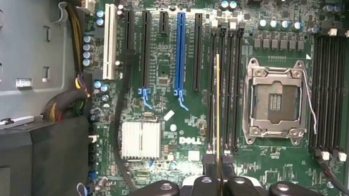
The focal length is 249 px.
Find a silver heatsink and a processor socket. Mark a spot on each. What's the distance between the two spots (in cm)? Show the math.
Silver heatsink: at (141, 140), depth ≈ 29.2 cm
Processor socket: at (275, 99), depth ≈ 29.6 cm
Offset across the image ≈ 16.6 cm
Depth offset = 29.6 − 29.2 = 0.4 cm
Straight-line distance = √(offset across the image² + depth offset²) = √(16.6² + 0.4²) = 16.6 cm
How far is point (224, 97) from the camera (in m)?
0.295
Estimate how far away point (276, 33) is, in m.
0.296
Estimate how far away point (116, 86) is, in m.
0.295
